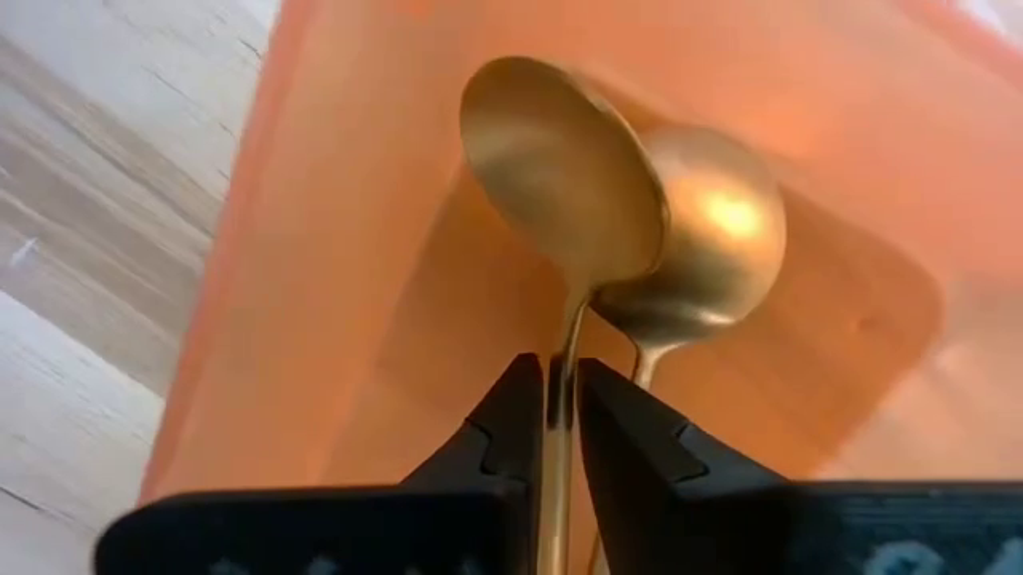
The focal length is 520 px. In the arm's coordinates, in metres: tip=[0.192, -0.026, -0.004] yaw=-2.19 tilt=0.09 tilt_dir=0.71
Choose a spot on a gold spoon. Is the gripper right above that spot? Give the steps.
Gold spoon: at (563, 176)
Where the gripper would land: (571, 357)
Error right in the picture ≈ -0.002 m
Error up in the picture ≈ 0.041 m
Picture right, in the arm's axes = (cos(yaw), sin(yaw)) = (cos(-2.19), sin(-2.19)) = (-0.580, -0.814)
Picture up, in the arm's axes = (-sin(yaw), cos(yaw)) = (0.814, -0.580)
Move = error right × picture right + error up × picture up = -0.002 × (-0.580, -0.814) + 0.041 × (0.814, -0.580) = (0.035, -0.022) m
New position = tip + move = (0.192, -0.026) + (0.035, -0.022) = (0.227, -0.048) m
Distance to move = √(0.035² + (-0.022)²) = 0.041 m
Lined up (within 0.02 m)? 0.041 ≥ 0.02, so no
